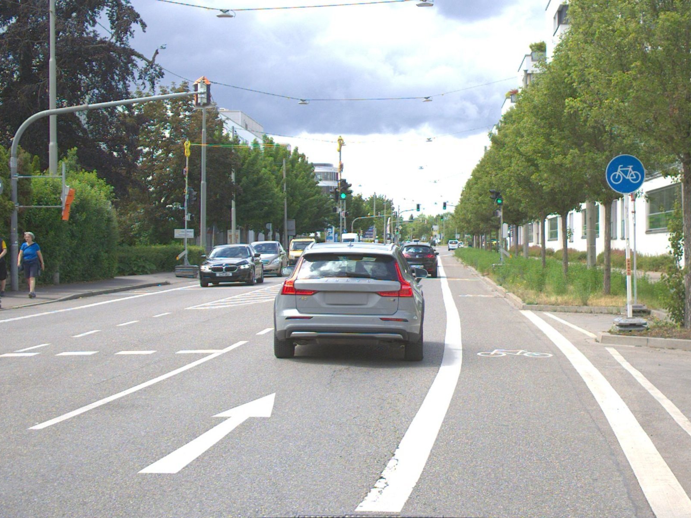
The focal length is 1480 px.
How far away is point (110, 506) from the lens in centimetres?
814

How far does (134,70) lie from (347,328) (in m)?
50.8

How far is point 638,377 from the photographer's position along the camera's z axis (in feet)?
53.3

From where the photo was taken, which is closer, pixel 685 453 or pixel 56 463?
pixel 56 463

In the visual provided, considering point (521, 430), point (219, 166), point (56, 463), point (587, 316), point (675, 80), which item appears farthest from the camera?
point (219, 166)

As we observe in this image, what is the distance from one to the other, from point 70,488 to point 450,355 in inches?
429

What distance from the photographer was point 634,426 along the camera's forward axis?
466 inches

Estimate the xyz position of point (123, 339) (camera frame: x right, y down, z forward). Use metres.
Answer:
(-3.35, 1.20, 22.36)

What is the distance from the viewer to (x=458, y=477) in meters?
9.27

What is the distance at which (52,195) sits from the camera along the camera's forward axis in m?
46.7

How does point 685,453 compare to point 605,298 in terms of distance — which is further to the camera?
point 605,298

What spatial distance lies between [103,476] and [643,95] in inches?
525

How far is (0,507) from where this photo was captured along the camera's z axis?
8.16 metres

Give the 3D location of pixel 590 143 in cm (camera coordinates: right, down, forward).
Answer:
(543, -254, 3278)

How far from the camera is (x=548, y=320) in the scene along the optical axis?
28187 mm

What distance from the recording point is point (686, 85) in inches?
832

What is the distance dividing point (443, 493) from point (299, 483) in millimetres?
877

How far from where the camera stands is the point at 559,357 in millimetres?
19166

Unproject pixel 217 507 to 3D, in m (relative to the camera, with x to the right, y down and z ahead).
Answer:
(-0.68, 1.33, 7.96)

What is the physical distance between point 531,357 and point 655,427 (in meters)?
7.16

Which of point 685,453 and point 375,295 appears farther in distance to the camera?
point 375,295

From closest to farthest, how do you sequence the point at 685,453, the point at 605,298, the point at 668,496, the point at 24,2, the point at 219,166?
the point at 668,496, the point at 685,453, the point at 605,298, the point at 24,2, the point at 219,166

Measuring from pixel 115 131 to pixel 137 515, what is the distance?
6106cm
